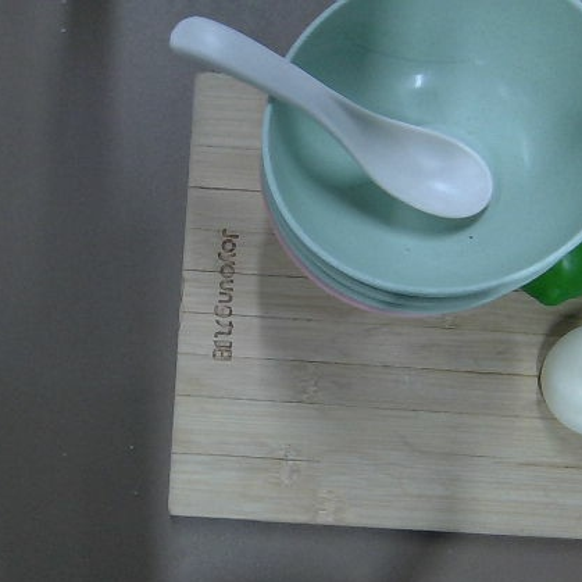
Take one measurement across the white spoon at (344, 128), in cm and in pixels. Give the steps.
Physical span ≈ 15.1 cm
Endpoints: (170, 41), (488, 200)
Span in the image = √((488 − 170)² + (200 − 41)²) = 356 px
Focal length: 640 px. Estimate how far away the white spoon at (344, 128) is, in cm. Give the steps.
Depth = focal length × physical span / span in the image = 640 × 15.1 / 356 = 27.1 cm
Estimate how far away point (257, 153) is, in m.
0.350
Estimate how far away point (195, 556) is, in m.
0.356
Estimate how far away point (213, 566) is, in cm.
35.5
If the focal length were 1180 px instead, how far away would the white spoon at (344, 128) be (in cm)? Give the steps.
Depth = focal length × physical span / span in the image = 1180 × 15.1 / 356 = 50.1 cm
